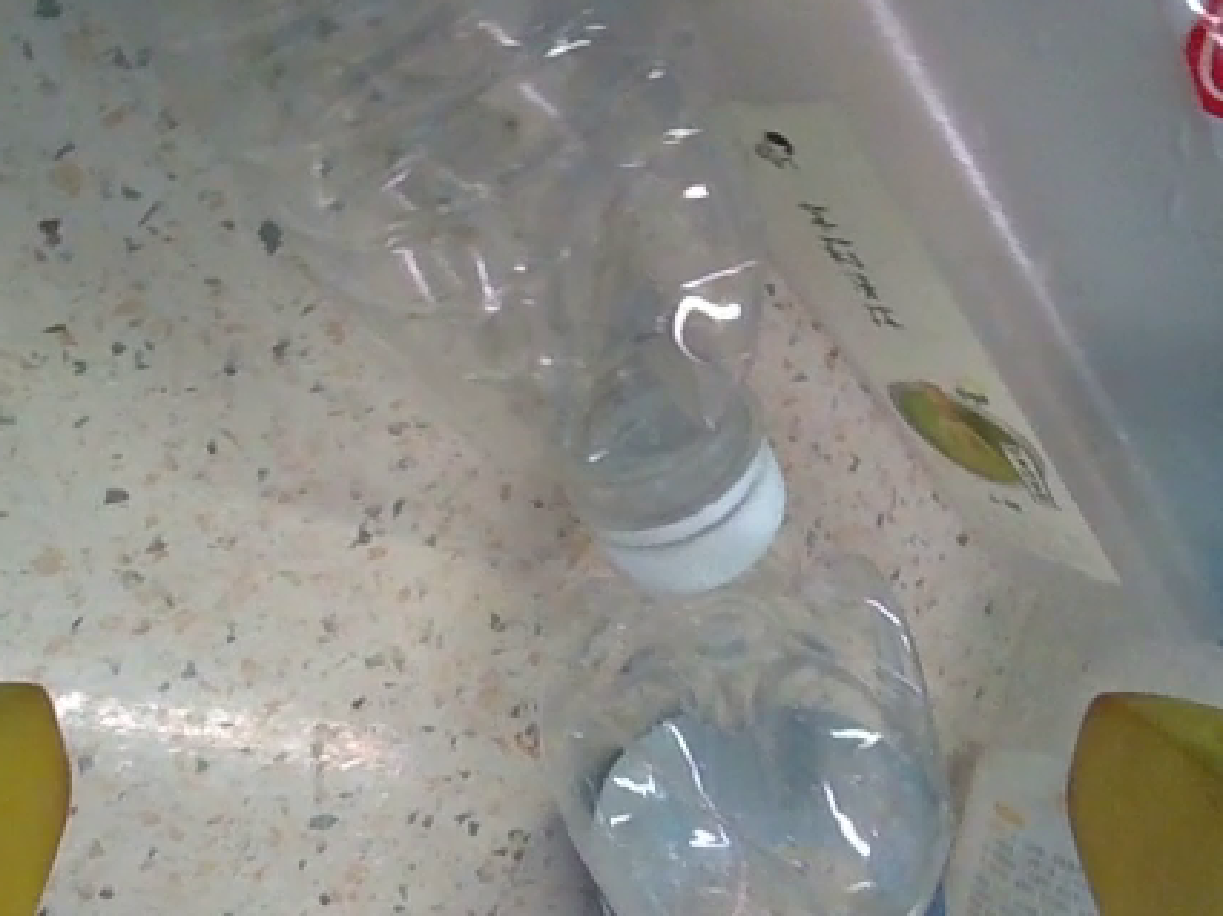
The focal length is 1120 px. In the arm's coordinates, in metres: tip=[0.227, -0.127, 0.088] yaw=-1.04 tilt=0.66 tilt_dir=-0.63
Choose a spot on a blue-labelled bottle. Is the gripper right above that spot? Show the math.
Blue-labelled bottle: at (779, 802)
Spot straight below the gripper: (243, 484)
Gap right in the image ≈ 0.058 m
Gap up in the image ≈ -0.047 m
Image right, in the arm's axes = (cos(yaw), sin(yaw)) = (cos(-1.04), sin(-1.04)) = (0.506, -0.862)
Image up, in the arm's axes = (-sin(yaw), cos(yaw)) = (0.862, 0.506)
Move = gap right × image right + gap up × image up = 0.058 × (0.506, -0.862) + (-0.047) × (0.862, 0.506) = (-0.011, -0.074) m
Target = tip + move = (0.227, -0.127) + (-0.011, -0.074) = (0.216, -0.201) m
Length of the move = √((-0.011)² + (-0.074)²) = 0.075 m
Lined up (within 0.02 m)? 0.075 ≥ 0.02, so no
